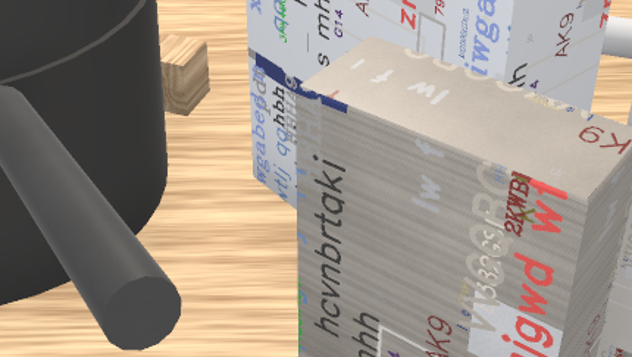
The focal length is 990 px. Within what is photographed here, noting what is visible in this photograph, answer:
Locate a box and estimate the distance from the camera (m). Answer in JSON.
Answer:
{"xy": [450, 266], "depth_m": 0.281}

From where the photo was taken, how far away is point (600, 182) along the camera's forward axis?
24.7 centimetres

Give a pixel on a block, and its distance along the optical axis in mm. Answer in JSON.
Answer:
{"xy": [182, 72], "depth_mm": 558}

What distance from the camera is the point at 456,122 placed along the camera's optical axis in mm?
268

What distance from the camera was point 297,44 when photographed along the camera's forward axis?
17.56 inches

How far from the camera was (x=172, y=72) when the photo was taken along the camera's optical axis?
0.560 metres

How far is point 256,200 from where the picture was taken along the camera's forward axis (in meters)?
0.514

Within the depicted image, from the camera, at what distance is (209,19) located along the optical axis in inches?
26.38

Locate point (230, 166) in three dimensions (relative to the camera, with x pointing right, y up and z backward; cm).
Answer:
(-4.7, 0.7, -53.7)

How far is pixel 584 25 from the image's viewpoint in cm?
37.2

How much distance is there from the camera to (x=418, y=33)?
379 mm
